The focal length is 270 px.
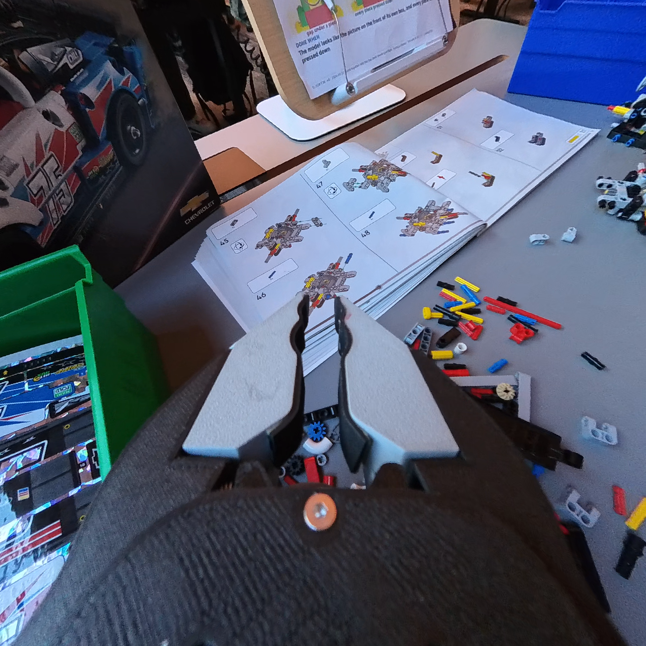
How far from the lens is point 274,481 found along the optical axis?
18.8cm

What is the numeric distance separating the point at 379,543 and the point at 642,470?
0.829 ft

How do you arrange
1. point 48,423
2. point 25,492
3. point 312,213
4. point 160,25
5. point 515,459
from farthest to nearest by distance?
point 160,25
point 312,213
point 48,423
point 25,492
point 515,459

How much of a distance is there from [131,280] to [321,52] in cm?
33.7

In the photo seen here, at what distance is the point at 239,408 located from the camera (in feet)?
0.243

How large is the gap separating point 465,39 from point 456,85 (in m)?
0.217

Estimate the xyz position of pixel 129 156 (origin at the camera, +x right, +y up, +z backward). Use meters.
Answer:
(-0.179, 0.154, -0.252)

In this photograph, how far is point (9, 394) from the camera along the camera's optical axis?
0.592 ft

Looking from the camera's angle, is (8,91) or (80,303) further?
(8,91)

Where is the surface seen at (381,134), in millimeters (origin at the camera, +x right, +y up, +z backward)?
(88, 287, -412)

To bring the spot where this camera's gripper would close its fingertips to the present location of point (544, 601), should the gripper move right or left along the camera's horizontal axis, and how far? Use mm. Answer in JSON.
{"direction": "right", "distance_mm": 33}

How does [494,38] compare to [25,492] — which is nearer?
[25,492]

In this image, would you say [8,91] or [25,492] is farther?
[8,91]

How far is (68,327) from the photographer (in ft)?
0.707

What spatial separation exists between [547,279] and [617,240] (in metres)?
0.096

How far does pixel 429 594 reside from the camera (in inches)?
1.61

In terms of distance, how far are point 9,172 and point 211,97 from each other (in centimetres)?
201.9

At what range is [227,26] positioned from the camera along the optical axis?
4.466 ft

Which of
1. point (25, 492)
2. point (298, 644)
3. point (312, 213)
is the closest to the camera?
point (298, 644)

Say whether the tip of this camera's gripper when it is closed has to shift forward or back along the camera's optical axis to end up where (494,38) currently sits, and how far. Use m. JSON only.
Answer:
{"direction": "forward", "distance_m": 0.407}

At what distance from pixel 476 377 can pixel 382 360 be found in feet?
0.529

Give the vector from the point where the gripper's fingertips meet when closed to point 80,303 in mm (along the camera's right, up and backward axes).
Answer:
(-139, -4, -4)

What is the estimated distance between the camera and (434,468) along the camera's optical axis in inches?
2.39

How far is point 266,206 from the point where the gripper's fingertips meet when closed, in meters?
0.224

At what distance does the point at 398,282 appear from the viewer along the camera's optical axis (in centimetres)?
26.2

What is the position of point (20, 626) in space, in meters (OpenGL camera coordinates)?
(-0.139, -0.140, -0.125)

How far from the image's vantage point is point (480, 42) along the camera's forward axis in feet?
1.826
